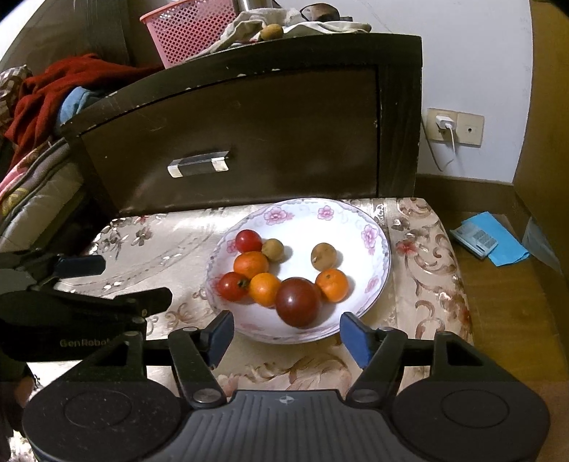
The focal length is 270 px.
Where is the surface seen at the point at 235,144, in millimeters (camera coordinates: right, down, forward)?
(-61, -108, 320)

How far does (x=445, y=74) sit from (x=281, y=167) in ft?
1.763

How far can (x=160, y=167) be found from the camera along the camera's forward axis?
36.2cm

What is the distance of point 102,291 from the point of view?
0.322 meters

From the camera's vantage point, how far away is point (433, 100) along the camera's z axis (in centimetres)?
55.2

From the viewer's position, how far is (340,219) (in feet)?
0.977

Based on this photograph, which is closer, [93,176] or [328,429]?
[328,429]

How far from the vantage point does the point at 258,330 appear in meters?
0.217

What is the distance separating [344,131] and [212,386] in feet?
0.934

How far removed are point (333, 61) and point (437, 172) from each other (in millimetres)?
583

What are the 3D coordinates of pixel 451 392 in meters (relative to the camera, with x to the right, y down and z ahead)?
(0.041, 0.039, 0.047)

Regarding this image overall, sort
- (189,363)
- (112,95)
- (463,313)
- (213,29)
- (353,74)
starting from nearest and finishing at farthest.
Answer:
1. (189,363)
2. (463,313)
3. (353,74)
4. (112,95)
5. (213,29)

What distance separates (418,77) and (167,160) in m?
0.336

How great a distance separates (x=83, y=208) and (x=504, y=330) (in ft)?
3.018

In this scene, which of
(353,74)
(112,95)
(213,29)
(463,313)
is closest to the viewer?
(463,313)

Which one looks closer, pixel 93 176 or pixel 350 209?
pixel 350 209

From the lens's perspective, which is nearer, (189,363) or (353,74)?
(189,363)

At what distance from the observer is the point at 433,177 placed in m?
0.674

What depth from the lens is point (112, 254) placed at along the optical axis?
37.9 centimetres

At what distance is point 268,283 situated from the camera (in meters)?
0.237

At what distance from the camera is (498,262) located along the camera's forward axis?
21.10 inches

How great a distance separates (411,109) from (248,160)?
20.5cm

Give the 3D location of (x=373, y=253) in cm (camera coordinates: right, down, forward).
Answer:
(8.6, 2.1, 25.1)
